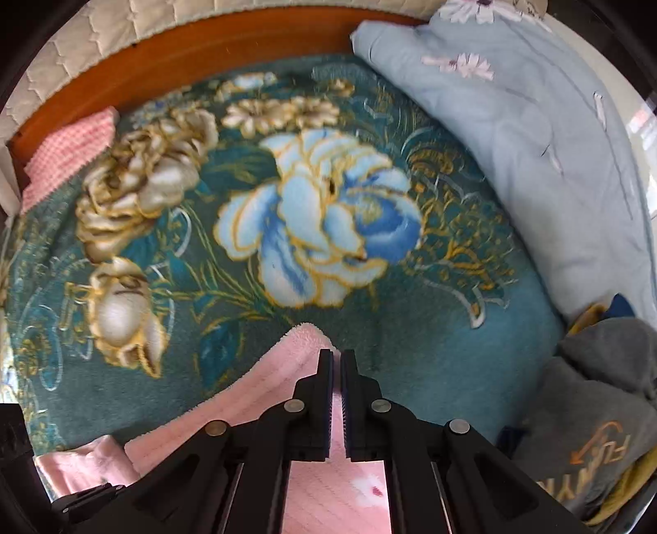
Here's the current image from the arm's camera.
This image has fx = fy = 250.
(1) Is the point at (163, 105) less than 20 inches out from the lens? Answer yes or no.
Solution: Yes.
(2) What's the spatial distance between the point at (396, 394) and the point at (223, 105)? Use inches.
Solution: I get 16.3 inches.
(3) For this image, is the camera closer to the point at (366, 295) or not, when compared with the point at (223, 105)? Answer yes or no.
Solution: Yes.
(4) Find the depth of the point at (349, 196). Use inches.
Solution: 9.5 inches, roughly.
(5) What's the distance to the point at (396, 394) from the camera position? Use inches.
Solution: Around 7.3 inches.
